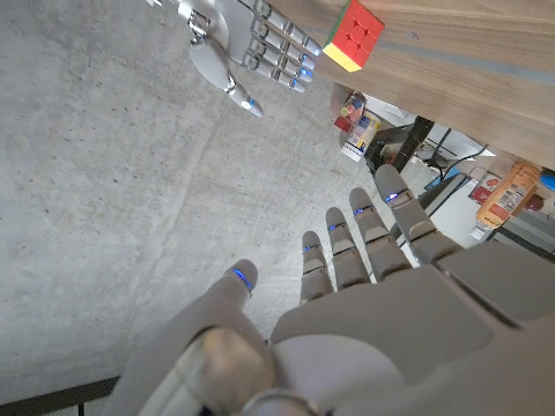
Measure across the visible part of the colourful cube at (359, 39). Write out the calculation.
Physical span ~ 5.8 cm
Edges: (335, 27), (373, 47)
Span in the image = sqrt((373 - 335)**2 + (47 - 27)**2) = 43 px
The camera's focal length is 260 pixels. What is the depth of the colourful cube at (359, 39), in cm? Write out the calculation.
Distance = focal length * physical span / span in the image = 260 * 5.8 / 43 = 35.1 cm
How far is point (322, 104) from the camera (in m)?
1.063
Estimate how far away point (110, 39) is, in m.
0.617
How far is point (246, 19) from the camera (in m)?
0.357
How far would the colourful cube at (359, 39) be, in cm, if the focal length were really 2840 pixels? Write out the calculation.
Distance = focal length * physical span / span in the image = 2840 * 5.8 / 43 = 383.1 cm
